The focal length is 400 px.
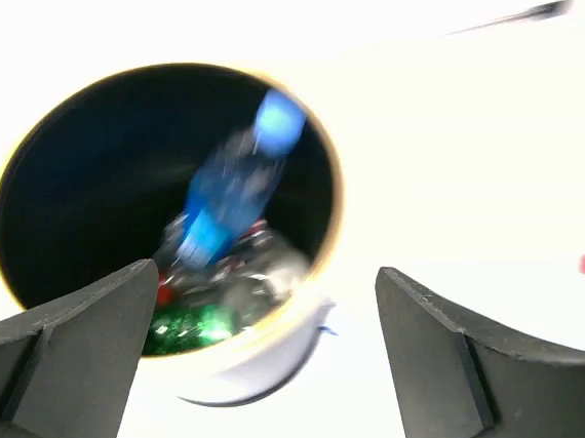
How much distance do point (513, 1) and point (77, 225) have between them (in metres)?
0.813

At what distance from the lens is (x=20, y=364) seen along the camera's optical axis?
0.071 m

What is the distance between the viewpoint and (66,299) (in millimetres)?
102

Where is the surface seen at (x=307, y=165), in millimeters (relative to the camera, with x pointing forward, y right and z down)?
(298, 11, -39)

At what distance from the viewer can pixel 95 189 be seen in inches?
13.29

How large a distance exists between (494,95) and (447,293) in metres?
0.370

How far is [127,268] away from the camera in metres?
0.134

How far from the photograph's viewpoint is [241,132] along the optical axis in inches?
13.08

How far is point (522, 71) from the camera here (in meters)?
0.703

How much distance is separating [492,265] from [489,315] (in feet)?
0.223

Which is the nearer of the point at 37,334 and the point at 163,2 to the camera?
the point at 37,334

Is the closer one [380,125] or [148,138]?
[148,138]

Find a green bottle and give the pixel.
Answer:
[184,328]

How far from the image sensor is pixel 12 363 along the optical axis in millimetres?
69

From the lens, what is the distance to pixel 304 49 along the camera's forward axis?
668 millimetres

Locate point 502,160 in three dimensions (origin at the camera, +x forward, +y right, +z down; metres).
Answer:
(0.604, 0.311, -0.087)

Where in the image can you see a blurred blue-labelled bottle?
(228, 198)

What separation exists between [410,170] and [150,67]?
40.2 cm

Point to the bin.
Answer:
(76,183)

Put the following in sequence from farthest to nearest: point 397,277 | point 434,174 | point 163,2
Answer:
point 434,174 → point 163,2 → point 397,277
